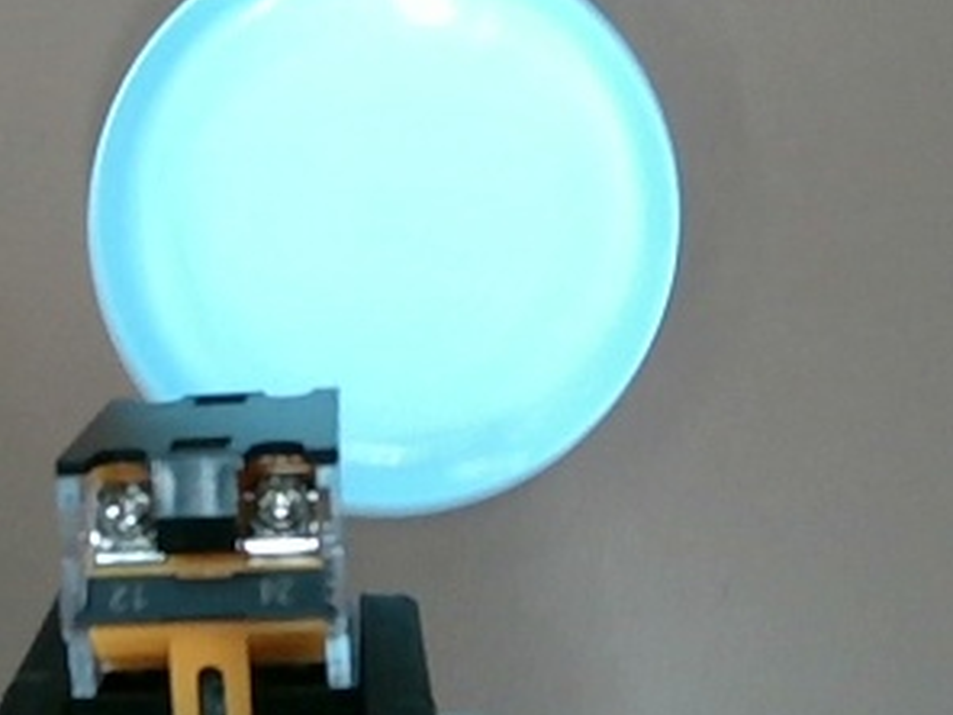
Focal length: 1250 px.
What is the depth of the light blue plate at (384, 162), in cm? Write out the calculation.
Physical span ≈ 18.5 cm
Opposite edges: (137, 65), (646, 348)
Span in pixels = √((646 − 137)² + (348 − 65)²) = 582 px
Depth = focal length × physical span / span in pixels = 1250 × 18.5 / 582 = 39.7 cm
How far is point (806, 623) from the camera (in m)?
0.42
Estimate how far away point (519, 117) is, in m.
0.40
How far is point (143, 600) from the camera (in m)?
0.12
